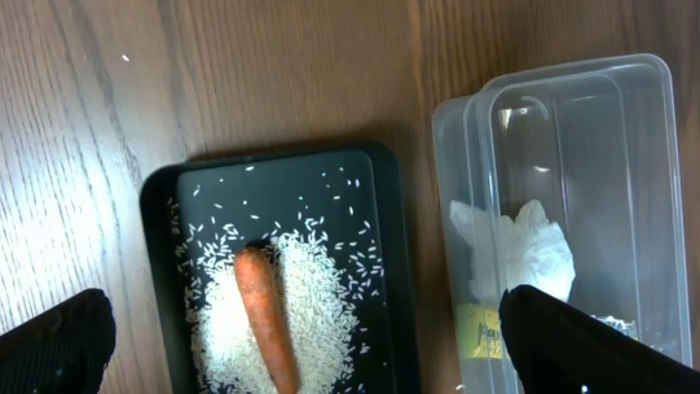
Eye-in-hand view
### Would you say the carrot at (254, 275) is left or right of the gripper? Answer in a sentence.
From the hand's current position, the carrot is to the left.

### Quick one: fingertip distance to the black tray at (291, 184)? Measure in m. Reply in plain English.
Straight-line range from the fingertips to the black tray: 0.245 meters.

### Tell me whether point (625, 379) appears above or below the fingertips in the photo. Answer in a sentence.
In the photo, point (625, 379) is below the fingertips.

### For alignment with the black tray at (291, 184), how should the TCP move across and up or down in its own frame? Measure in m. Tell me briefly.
Shift 0.010 meters left and 0.094 meters down.

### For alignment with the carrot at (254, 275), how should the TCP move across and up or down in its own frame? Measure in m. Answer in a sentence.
It's 0.037 meters left and 0.145 meters down in the gripper's frame.

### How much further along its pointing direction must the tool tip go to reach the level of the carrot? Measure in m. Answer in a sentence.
Along the tool axis, the carrot sits beyond the tool tip by 0.177 meters.

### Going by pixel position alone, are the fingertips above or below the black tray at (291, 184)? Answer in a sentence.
The fingertips appear below the black tray at (291, 184) in the picture.

